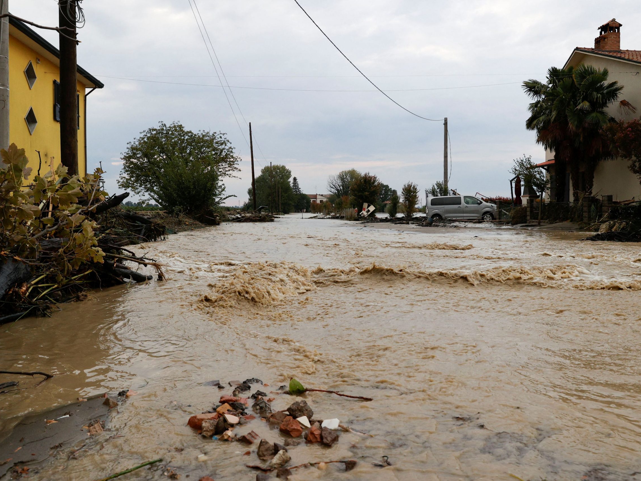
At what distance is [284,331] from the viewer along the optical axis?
4.18 m

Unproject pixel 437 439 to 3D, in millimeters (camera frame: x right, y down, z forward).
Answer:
(545, 927, 2136)

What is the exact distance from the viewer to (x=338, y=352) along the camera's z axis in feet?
11.6

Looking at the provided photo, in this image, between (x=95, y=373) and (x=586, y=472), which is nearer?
(x=586, y=472)

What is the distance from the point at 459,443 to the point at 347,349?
159 cm

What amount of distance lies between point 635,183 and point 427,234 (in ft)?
35.8

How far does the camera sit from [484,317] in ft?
14.9

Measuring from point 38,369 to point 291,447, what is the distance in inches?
80.7

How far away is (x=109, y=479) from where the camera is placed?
1.77m

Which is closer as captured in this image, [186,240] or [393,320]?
[393,320]

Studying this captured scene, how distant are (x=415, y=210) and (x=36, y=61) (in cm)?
3484

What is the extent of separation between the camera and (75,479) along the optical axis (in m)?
1.78

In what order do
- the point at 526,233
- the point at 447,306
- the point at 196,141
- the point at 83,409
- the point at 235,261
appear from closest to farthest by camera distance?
the point at 83,409 < the point at 447,306 < the point at 235,261 < the point at 526,233 < the point at 196,141

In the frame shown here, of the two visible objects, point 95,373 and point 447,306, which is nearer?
point 95,373

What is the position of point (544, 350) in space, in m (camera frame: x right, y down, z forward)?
(1.68, 0.83, 3.47)

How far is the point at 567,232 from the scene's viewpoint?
17735 mm

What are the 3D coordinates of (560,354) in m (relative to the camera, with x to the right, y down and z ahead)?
(1.76, 0.83, 3.39)

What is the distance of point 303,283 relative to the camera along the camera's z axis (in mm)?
6476

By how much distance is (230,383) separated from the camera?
286cm

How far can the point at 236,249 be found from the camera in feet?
35.7

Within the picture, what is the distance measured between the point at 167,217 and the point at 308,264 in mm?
14646

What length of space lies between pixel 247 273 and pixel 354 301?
1.96 metres

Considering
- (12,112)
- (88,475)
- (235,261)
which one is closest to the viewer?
(88,475)
